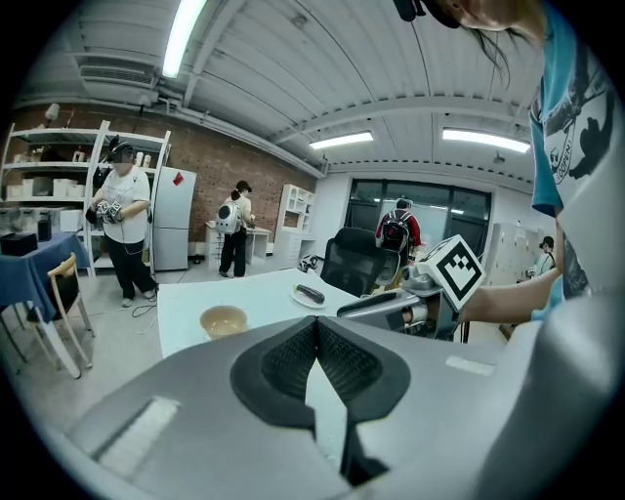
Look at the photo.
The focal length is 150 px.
Could you figure out which of pixel (357, 229) and pixel (412, 146) is farther away? -> In this photo, of pixel (357, 229) and pixel (412, 146), the more distant one is pixel (412, 146).
Could you figure out which of pixel (217, 258) and pixel (317, 234) is farther away? -> In this photo, of pixel (217, 258) and pixel (317, 234), the more distant one is pixel (317, 234).
Could you figure out which of pixel (359, 143) and pixel (230, 294) is farther away? -> In this photo, of pixel (359, 143) and pixel (230, 294), the more distant one is pixel (359, 143).
